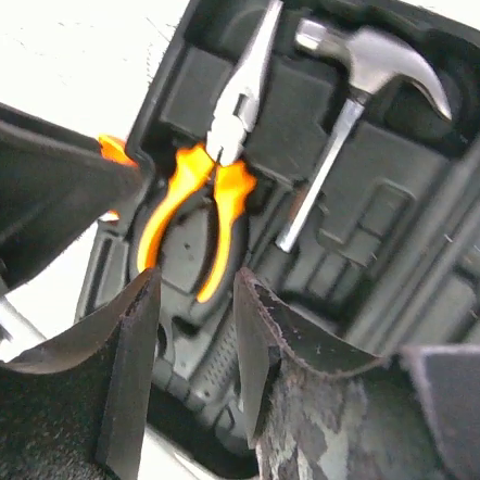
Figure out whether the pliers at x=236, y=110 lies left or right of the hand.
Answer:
Right
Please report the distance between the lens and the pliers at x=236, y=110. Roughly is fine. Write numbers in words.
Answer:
Twenty centimetres
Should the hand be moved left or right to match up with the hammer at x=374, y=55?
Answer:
Right
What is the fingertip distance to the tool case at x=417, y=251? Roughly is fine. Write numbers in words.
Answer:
Ten centimetres
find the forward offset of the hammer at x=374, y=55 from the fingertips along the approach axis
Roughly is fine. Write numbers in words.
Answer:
Nine centimetres
